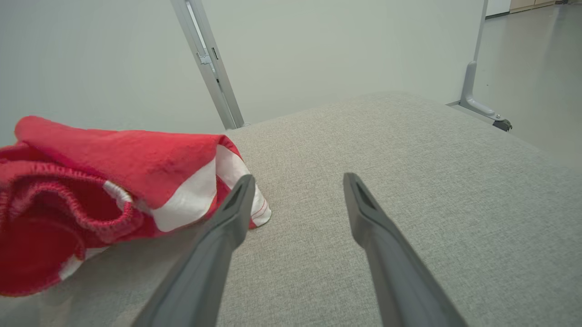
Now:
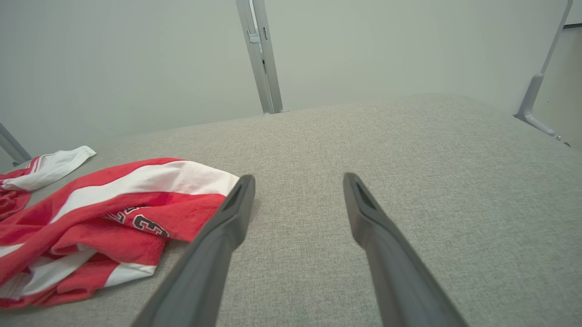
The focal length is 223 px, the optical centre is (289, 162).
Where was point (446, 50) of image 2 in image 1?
[386, 51]
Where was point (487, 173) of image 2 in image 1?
[416, 159]
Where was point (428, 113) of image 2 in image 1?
[367, 112]
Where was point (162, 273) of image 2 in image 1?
[121, 303]
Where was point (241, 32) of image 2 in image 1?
[191, 55]
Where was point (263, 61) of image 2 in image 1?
[217, 79]
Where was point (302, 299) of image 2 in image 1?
[255, 302]
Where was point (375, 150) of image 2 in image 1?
[321, 152]
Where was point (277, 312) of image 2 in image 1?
[232, 318]
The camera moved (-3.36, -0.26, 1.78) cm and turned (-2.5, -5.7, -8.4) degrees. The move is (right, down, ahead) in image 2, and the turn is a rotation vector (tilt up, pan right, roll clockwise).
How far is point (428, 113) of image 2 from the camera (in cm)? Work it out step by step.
Same point in image 1: (367, 112)
Lens distortion: small
With the camera's turn undone = (367, 112) rotated by (2.5, 5.7, 8.4) degrees = (401, 114)
Disparity in x = 401 - 428 = -27 px
Pixels from centre = 401 - 289 = 112 px
Depth = (focal length * move right - pixels from centre * move ahead) / disparity = (223 * (-3.36) - 112 * 1.78) / (-27) = (-749.28 - 199.36) / (-27) = -948.64 / (-27) = 35.1 cm
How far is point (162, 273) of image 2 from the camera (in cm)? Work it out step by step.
Same point in image 1: (121, 303)
Lens distortion: too large to triangulate
Depth ~ 19.0 cm
